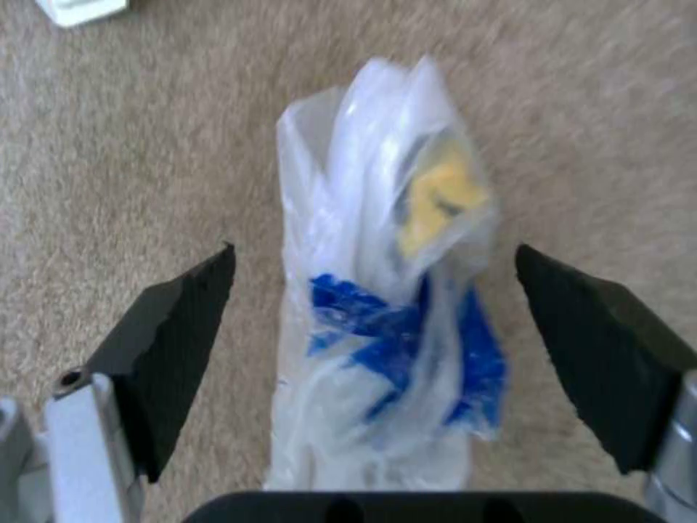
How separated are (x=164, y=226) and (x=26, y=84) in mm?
95

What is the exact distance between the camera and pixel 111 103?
0.160 m

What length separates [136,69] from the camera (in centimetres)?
15.7

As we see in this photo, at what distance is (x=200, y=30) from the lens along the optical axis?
0.498 feet

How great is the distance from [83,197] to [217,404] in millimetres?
96

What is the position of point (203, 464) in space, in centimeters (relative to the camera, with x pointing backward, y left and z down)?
(-14.6, 6.0, 6.3)

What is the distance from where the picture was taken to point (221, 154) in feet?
0.492

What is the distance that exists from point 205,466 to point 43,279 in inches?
4.05

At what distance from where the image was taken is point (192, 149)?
150 mm

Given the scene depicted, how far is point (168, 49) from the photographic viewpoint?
154 millimetres

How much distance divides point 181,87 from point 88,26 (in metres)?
0.057

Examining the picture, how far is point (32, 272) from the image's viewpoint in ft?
0.542

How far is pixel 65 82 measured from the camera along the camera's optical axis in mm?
165

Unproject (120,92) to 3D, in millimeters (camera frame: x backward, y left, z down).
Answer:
(-159, 103, -58)

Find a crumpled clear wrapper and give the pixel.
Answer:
(384, 320)
